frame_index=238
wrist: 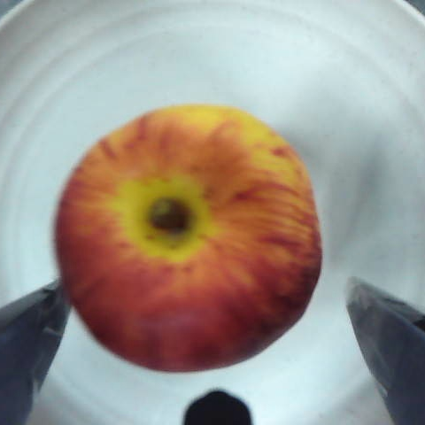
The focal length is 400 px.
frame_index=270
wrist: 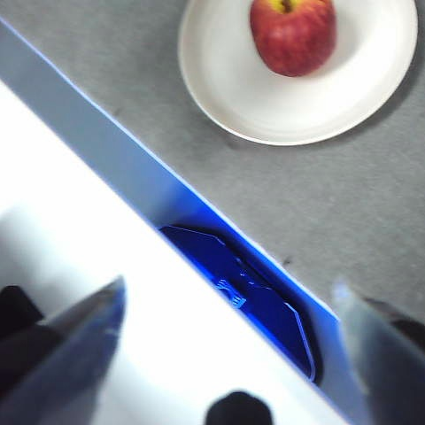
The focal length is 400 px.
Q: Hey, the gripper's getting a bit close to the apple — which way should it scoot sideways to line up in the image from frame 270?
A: right
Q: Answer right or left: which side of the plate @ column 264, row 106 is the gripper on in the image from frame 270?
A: left
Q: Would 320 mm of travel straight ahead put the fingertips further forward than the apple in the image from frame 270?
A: yes
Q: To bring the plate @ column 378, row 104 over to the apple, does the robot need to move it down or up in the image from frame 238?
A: down
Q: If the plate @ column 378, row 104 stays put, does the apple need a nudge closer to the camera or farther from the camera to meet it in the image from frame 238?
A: farther
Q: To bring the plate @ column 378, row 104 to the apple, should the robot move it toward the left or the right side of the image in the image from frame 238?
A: left
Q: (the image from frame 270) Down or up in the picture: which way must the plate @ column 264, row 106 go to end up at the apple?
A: up
